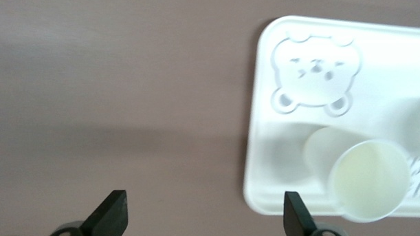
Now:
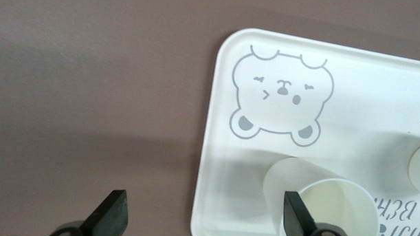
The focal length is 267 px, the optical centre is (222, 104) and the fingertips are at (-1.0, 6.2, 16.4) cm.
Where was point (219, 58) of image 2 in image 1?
[260, 44]
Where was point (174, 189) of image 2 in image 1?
[226, 162]
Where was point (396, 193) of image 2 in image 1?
out of view
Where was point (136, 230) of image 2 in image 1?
[190, 201]
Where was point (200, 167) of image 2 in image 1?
[248, 142]
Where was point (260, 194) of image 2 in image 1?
[303, 161]
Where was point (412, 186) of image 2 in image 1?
out of view
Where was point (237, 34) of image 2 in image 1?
[275, 22]
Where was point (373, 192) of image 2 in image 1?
[402, 151]
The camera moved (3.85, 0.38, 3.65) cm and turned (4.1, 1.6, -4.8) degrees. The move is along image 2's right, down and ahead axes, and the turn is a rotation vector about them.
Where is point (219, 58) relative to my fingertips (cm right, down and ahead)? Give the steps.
Match in image 1: (260, 44)
Lens distortion: small
Corrected for the turn = (260, 44) rotated by (-4.1, -1.6, 4.8) degrees = (256, 67)
Disparity in x = 256 − 219 = 37 px
Pixels from centre = 256 − 222 = 34 px
Depth = (focal length × move right − pixels from centre × move ahead) / disparity = (267 × 3.85 − 34 × 3.65) / 37 = (1027.95 − 124.1) / 37 = 903.85 / 37 = 24.4 cm
Right of the camera = (x − centre x) × depth / focal length = (219 − 222) × 24.4 / 267 = -0.3 cm
Down from the camera = (y − centre y) × depth / focal length = (58 − 104) × 24.4 / 267 = -4.2 cm
Offset = (right, down, depth) − fingertips = (-0.3, -4.2, 24.4) − (-1.0, 6.2, 16.4) = (0.7, -10.4, 8.0) cm
Between the fingers? no
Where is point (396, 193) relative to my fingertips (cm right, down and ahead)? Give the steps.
Match in image 1: out of view, so can't triangulate
Depth by eye ≈ 28.7 cm
Right of the camera ≈ 18.9 cm
Down from the camera ≈ 9.7 cm
Offset = (right, down, depth) − fingertips = (18.9, 9.7, 28.7) − (-1.0, 6.2, 16.4) = (19.9, 3.5, 12.3) cm
Between the fingers? no
